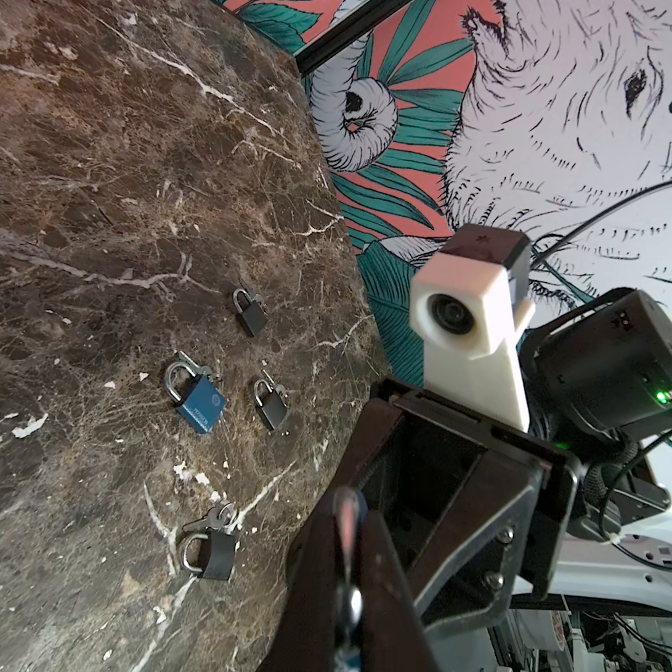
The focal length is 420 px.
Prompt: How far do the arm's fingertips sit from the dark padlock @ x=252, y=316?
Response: 38.3 centimeters

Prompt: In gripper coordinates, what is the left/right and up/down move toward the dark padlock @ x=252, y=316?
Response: left: 9.8 centimeters, down: 13.8 centimeters

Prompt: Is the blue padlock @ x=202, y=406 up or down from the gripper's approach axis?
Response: down

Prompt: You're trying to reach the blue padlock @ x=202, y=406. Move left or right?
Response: left

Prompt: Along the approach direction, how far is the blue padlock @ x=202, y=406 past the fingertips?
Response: 23.1 centimeters

